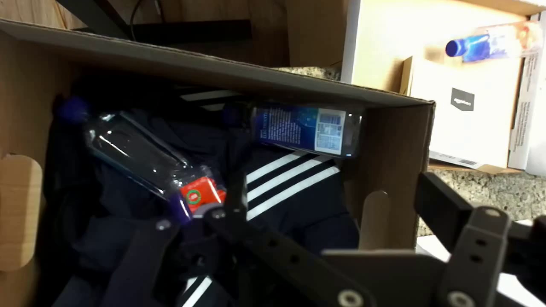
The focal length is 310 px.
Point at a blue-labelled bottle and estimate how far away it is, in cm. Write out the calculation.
Location: (300, 128)
Edge pixels: (226, 122), (360, 133)
Apparent span = sqrt((360 - 226)**2 + (133 - 122)**2) = 134 px
Real span ~ 17.1 cm
Distance = focal length * real span / apparent span = 310 * 17.1 / 134 = 39.6 cm
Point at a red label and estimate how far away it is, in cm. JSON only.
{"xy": [203, 192], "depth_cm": 35.5}
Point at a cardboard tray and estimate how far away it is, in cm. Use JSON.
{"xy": [392, 33], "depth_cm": 56.3}
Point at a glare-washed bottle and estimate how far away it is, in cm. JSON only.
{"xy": [495, 44], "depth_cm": 59.1}
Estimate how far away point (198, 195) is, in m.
0.354
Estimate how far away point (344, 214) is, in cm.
38.7
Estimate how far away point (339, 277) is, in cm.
7.5
